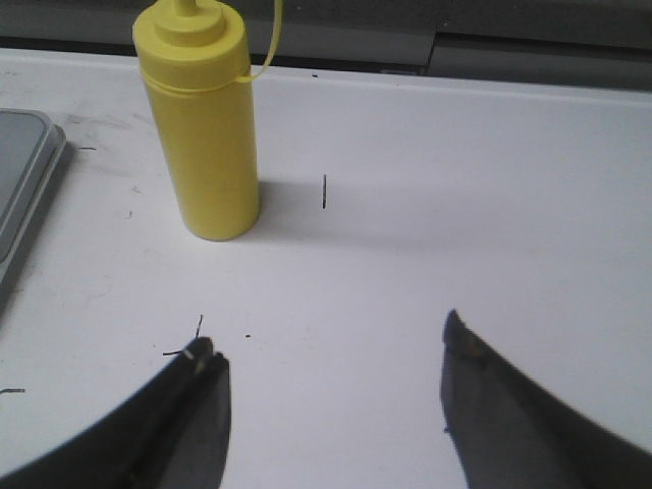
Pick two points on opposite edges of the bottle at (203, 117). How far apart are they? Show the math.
Real span: about 5.8 cm
Edges: (158, 128), (253, 106)
Apparent span = sqrt((253 - 158)^2 + (128 - 106)^2) = 98 px
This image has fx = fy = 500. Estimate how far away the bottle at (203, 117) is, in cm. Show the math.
Depth = focal length * real span / apparent span = 500 * 5.8 / 98 = 29.6 cm
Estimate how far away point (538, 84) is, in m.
0.541
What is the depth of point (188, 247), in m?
0.386
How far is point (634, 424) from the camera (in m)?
0.327
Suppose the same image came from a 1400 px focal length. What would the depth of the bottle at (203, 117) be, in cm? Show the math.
Depth = focal length * real span / apparent span = 1400 * 5.8 / 98 = 82.9 cm
